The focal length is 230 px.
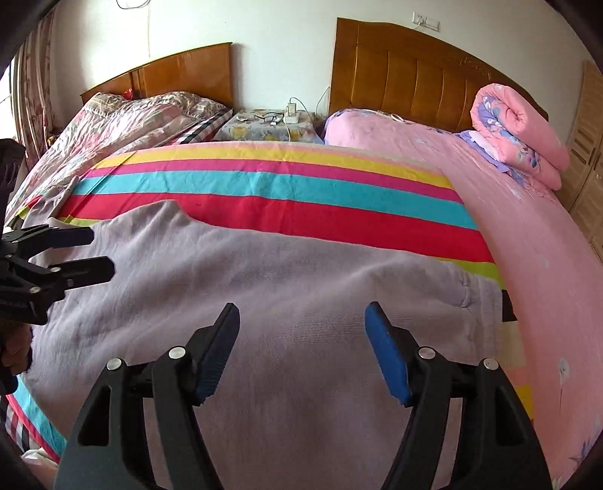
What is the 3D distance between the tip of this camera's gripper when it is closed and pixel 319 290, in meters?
0.06

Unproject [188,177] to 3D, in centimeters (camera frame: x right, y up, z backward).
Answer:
(-18.3, 11.3, -32.3)

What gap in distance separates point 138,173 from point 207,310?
34.5 centimetres

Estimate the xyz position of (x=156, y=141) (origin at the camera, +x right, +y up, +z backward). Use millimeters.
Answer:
(-699, 506, -849)

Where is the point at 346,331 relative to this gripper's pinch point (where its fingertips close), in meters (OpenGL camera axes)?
(0.031, -0.025, -0.034)

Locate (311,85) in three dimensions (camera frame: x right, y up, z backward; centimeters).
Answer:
(4.8, 99.6, -116.3)

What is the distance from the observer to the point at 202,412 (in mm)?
121

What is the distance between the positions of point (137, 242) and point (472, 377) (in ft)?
1.00

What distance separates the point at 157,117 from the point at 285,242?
1244 millimetres

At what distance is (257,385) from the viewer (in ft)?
0.46

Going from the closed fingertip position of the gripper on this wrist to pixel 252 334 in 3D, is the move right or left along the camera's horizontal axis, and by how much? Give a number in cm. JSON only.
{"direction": "left", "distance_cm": 4.0}

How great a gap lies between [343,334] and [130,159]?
536mm

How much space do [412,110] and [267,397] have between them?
4.710 feet

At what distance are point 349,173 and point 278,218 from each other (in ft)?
0.50

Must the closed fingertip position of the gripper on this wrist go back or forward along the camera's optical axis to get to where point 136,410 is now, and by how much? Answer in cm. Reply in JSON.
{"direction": "back", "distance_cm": 7.8}

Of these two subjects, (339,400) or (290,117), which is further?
(290,117)

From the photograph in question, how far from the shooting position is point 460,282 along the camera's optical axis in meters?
0.18

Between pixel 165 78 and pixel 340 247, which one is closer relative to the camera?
pixel 340 247

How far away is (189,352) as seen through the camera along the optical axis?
72 millimetres

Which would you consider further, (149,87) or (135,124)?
(149,87)

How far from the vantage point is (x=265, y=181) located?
315 mm

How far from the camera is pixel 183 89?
111.4 cm

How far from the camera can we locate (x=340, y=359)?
0.15 m

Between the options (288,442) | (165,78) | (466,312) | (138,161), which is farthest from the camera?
(165,78)

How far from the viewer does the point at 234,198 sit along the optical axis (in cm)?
28.8

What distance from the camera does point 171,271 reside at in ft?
0.65

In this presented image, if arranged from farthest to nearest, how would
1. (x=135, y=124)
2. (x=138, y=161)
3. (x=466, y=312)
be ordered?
1. (x=135, y=124)
2. (x=138, y=161)
3. (x=466, y=312)
